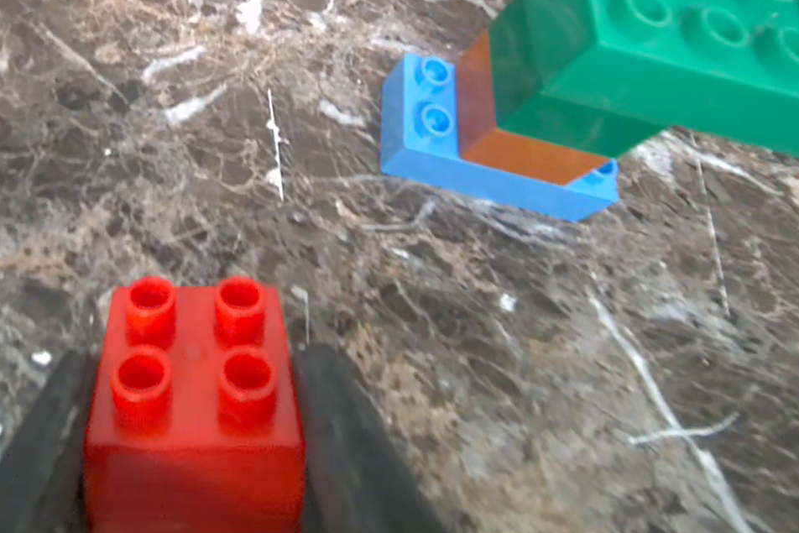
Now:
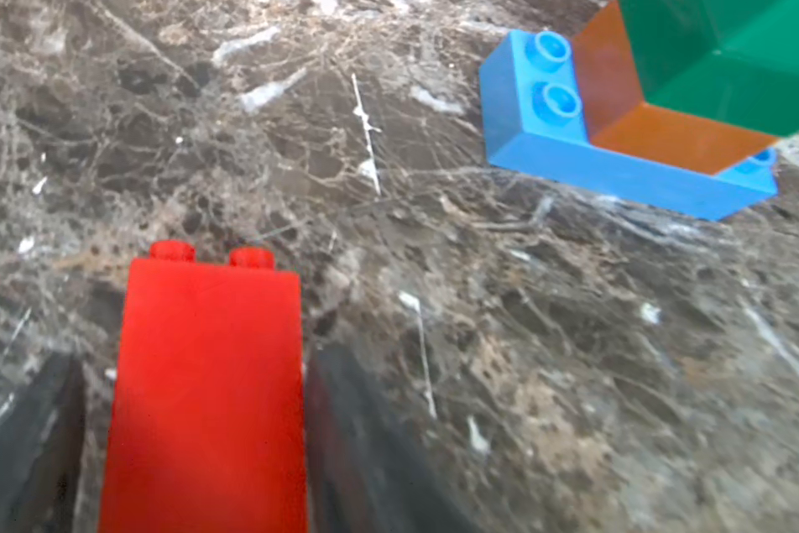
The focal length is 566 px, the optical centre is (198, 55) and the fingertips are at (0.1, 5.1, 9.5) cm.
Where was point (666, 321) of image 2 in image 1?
[520, 309]
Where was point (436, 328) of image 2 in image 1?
[320, 316]
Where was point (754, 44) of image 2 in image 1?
[568, 87]
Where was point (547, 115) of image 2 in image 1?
[424, 133]
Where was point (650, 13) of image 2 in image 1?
[503, 51]
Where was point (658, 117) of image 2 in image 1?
[510, 139]
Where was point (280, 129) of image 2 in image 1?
[199, 142]
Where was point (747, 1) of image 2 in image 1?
[562, 53]
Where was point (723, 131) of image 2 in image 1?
[563, 151]
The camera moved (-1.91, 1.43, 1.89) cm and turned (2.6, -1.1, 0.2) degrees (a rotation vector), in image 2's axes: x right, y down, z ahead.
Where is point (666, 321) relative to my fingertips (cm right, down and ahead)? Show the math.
Match in image 1: (520, 309)
Lens distortion: small
With the camera's turn undone = (520, 309) rotated by (-2.6, 1.1, -0.2) degrees = (543, 342)
Shift in x = 543 - 666 = -123 px
Pixels from centre = 543 - 198 = 345 px
Depth = (focal length × move right - pixels from centre × move ahead) / shift = (566 × (-1.91) - 345 × 1.89) / (-123) = (-1081.06 - 652.05) / (-123) = -1733.11 / (-123) = 14.1 cm
Right of the camera ≈ 11.7 cm
Down from the camera ≈ 6.2 cm
From the fingertips = (right, down, depth) - fingertips = (11.7, 6.2, 14.1) - (0.1, 5.1, 9.5) = (11.6, 1.1, 4.6) cm
Would the fingertips close on that exact spot? no
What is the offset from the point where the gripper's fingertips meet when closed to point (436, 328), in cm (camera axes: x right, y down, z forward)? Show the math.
Match in image 1: (320, 316)
Lens distortion: small
With the camera's turn undone = (320, 316) rotated by (-2.6, 1.1, -0.2) degrees = (335, 349)
Shift in x = 335 - 436 = -101 px
Pixels from centre = 335 - 198 = 137 px
Depth = (focal length × move right - pixels from centre × move ahead) / shift = (566 × (-1.91) - 137 × 1.89) / (-101) = (-1081.06 - 258.93) / (-101) = -1339.99 / (-101) = 13.3 cm
Right of the camera ≈ 5.6 cm
Down from the camera ≈ 6.0 cm
From the fingertips = (right, down, depth) - fingertips = (5.6, 6.0, 13.3) - (0.1, 5.1, 9.5) = (5.5, 0.9, 3.8) cm
Would the fingertips close on that exact spot? no
